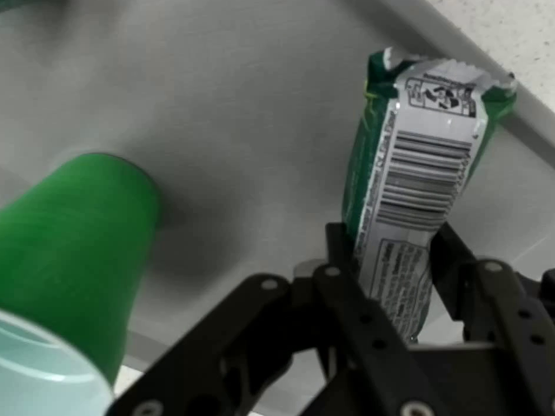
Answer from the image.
Prompt: At what distance from the camera does the slim green-and-white glossy-wrapped bar seen at (424, 190) appear? Answer in cm. A rough figure will do.
Response: The camera sees the slim green-and-white glossy-wrapped bar seen at (424, 190) at a depth of 13 cm.

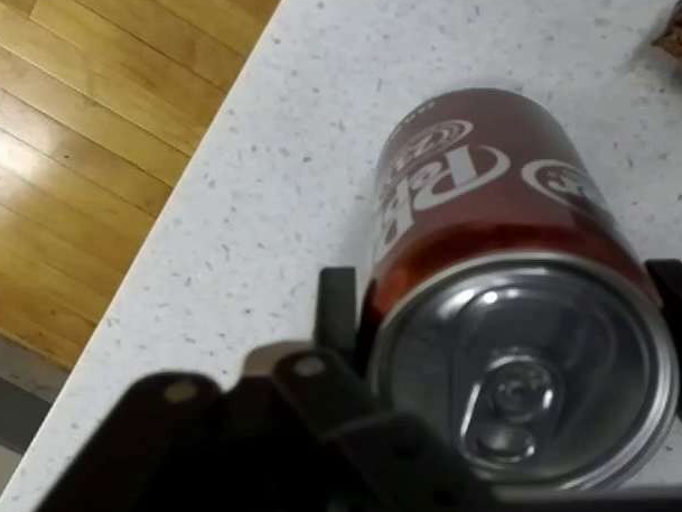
Prompt: At what distance from the camera does the counter seen at (254, 197) appear? Answer in cm. A rough figure will do.
Response: The camera sees the counter seen at (254, 197) at a depth of 26 cm.

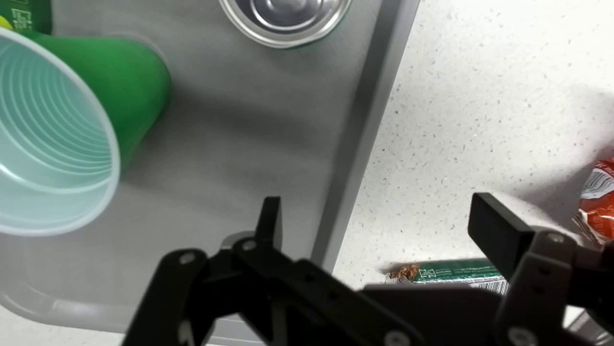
Prompt: At what distance from the camera does the grey tray seen at (240, 144) appear? Answer in cm. A rough figure will do.
Response: The camera sees the grey tray seen at (240, 144) at a depth of 27 cm.

